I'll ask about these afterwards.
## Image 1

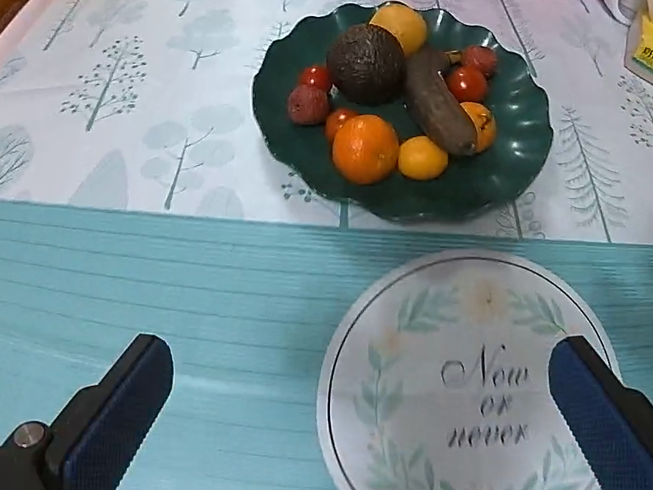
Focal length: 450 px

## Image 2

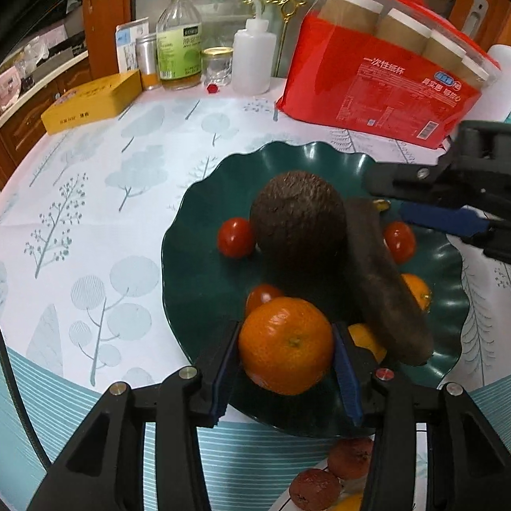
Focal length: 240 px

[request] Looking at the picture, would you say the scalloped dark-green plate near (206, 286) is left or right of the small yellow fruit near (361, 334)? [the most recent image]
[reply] Left
